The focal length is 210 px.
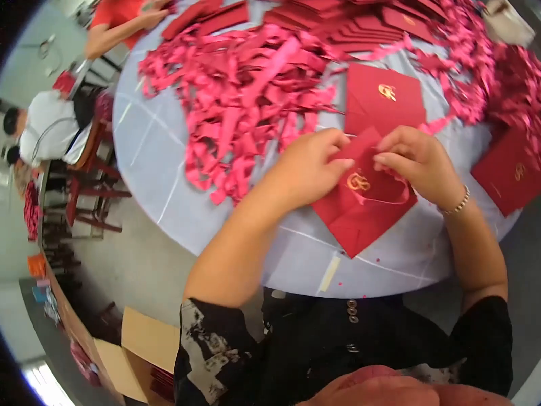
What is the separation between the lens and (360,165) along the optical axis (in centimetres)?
26.0

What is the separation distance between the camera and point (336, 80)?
300mm

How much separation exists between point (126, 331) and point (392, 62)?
113.1 centimetres

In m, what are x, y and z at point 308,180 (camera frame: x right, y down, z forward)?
(0.038, -0.023, 0.206)

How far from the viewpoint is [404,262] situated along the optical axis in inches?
10.27

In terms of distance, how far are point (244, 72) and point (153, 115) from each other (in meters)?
0.249

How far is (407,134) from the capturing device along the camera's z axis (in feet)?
0.638

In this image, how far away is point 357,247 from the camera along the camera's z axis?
276mm

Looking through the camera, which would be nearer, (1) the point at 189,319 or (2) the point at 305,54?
(1) the point at 189,319

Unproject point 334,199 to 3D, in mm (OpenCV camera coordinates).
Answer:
(84, -5, 266)

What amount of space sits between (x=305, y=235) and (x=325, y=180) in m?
0.115

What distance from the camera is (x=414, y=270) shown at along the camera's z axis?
254 mm

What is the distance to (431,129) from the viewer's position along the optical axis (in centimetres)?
25.8

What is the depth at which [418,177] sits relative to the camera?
0.193m

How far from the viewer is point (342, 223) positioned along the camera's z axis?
0.869 feet

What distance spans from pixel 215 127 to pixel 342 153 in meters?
0.196

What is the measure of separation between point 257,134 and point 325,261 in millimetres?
211

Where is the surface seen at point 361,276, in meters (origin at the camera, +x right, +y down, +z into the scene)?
(0.135, 0.111, 0.277)

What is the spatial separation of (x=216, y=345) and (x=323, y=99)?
37.8 cm
